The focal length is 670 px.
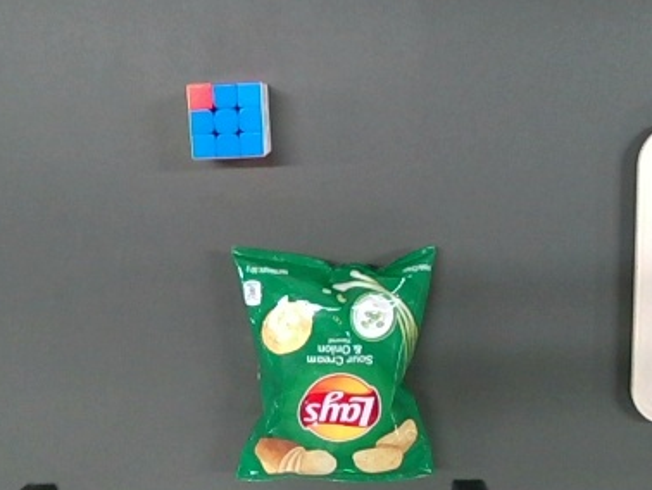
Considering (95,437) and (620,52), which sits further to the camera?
(95,437)

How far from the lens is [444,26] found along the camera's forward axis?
537 millimetres

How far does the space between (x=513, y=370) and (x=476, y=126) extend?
0.214 metres

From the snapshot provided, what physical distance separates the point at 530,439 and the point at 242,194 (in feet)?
1.107

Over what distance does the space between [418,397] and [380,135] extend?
0.765 ft

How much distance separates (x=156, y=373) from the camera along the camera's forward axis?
23.03 inches

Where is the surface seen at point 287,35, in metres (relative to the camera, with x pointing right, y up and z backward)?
(-0.031, 0.166, -0.535)

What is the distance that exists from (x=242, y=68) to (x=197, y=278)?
0.179m

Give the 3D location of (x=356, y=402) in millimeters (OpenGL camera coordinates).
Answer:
(24, -128, -539)

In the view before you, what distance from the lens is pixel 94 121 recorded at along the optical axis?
54.2 cm

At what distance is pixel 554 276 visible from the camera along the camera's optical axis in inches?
22.62

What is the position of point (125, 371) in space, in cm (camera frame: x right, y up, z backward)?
(-17.9, -11.3, -58.3)

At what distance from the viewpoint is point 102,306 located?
571 mm

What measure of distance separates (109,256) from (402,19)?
1.015ft

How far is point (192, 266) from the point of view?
569 mm

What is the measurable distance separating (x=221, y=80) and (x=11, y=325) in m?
0.280

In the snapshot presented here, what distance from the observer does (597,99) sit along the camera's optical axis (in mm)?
549

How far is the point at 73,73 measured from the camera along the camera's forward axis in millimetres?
535

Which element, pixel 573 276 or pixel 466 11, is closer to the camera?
pixel 466 11

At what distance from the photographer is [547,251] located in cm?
57.0

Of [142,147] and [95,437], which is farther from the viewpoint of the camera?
[95,437]
